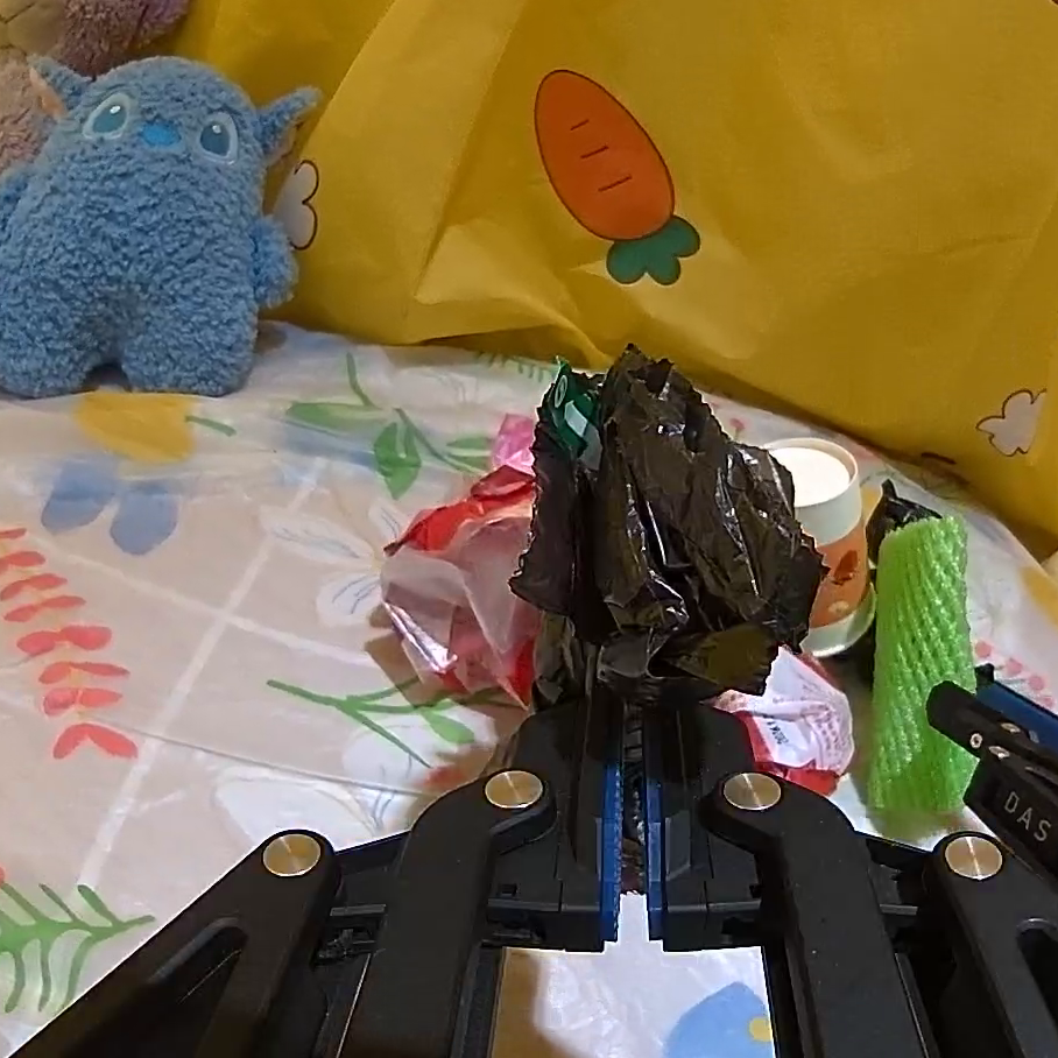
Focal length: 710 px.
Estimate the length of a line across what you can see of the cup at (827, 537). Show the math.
Physical size ≈ 9.7 cm
Opposite edges: (808, 437), (849, 645)
Size in pixels = √((849 − 808)² + (645 − 437)²) = 212 px
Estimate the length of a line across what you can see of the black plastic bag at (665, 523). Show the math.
Physical size ≈ 3.6 cm
Opposite edges: (533, 526), (797, 521)
Size in pixels = √((797 − 533)² + (526 − 521)²) = 264 px
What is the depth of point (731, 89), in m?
0.423
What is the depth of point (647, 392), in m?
0.096
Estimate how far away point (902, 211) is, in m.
0.414
